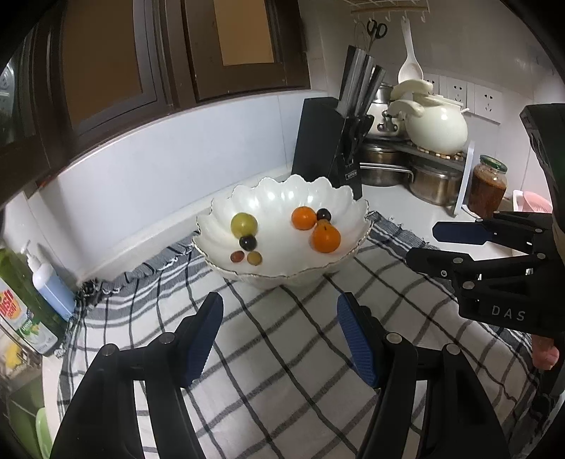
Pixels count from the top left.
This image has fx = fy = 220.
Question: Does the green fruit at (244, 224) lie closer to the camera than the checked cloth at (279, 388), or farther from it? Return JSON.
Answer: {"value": "farther"}

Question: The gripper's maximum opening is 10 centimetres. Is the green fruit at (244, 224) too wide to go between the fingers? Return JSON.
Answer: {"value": false}

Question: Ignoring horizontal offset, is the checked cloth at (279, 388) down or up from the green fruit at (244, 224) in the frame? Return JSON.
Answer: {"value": "down"}

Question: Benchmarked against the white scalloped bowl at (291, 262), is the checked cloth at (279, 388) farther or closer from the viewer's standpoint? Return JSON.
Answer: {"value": "closer"}

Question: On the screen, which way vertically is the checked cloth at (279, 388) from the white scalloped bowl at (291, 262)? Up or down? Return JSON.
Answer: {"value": "down"}

